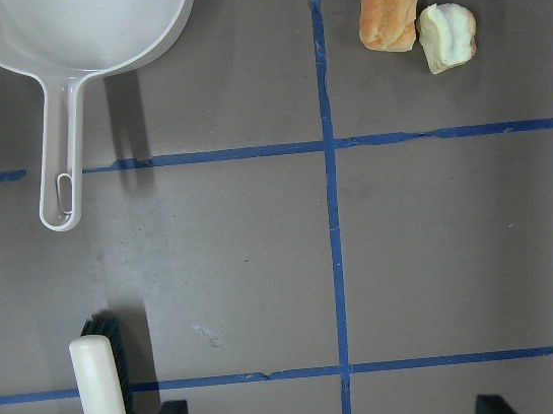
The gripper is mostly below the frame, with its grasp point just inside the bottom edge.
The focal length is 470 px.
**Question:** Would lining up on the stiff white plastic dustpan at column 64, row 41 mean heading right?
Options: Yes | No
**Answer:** No

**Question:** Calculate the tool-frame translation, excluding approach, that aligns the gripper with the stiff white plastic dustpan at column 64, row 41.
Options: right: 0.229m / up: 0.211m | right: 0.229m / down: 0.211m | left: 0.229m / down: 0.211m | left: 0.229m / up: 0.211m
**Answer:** left: 0.229m / up: 0.211m

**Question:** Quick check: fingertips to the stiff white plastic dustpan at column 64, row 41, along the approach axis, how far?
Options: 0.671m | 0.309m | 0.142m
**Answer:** 0.309m

